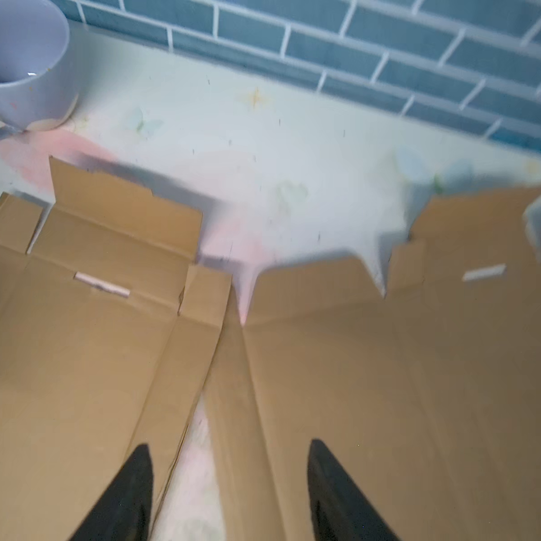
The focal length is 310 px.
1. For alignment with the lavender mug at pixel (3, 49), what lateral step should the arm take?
left 23.8 centimeters
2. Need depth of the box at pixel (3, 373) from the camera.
27.3 centimeters
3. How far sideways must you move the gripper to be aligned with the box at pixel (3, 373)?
left 19.7 centimeters
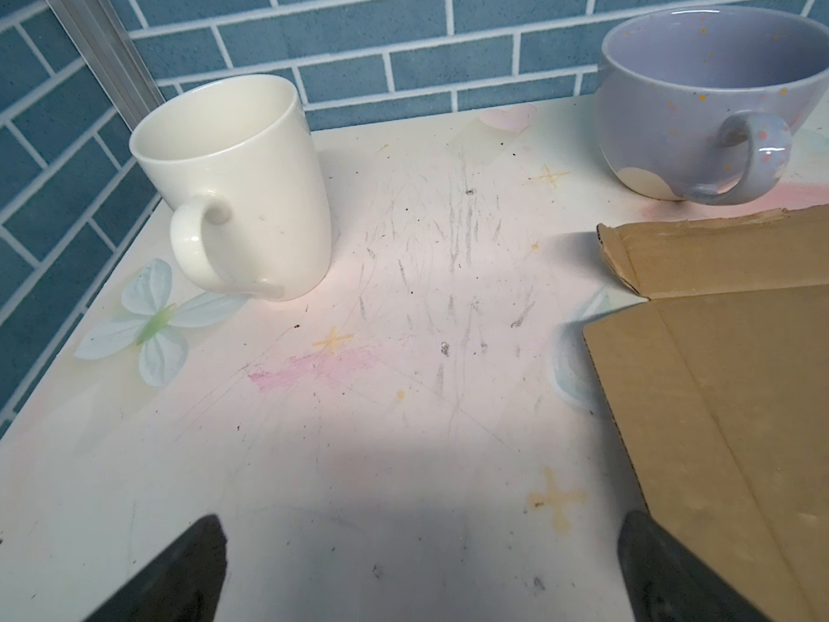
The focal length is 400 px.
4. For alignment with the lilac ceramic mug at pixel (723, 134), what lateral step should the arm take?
right 15.9 centimeters
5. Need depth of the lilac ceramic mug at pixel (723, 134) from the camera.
20.3 centimeters
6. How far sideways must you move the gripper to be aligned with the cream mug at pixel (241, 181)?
left 7.9 centimeters
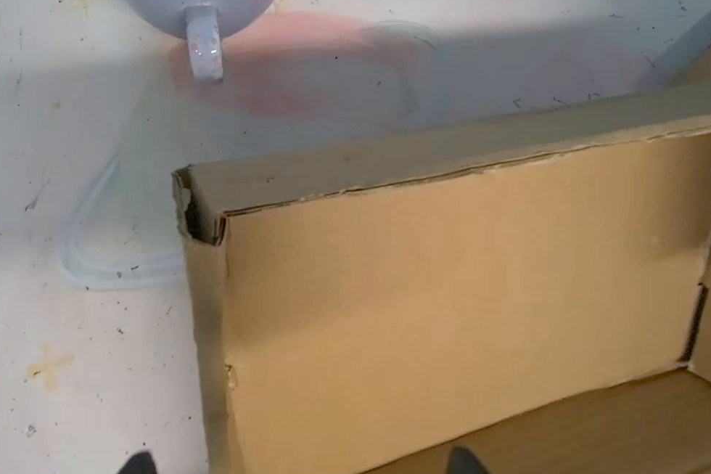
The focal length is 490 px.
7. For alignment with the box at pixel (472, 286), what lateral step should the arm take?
right 8.4 centimeters
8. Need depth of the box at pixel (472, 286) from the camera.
22.6 centimeters
